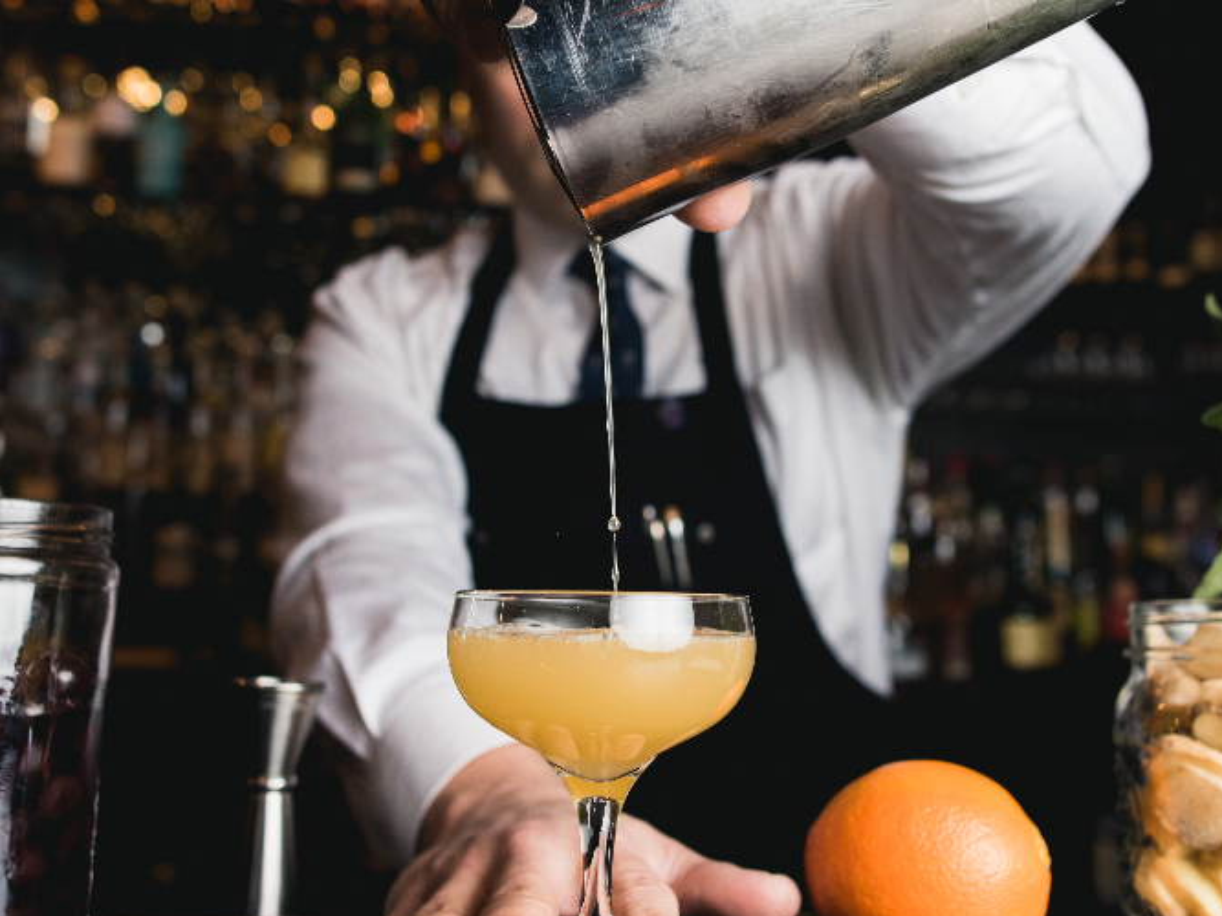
### How much distance separates the camera from the orange fruit?
A) 71 cm
B) 50 cm
C) 36 cm
B

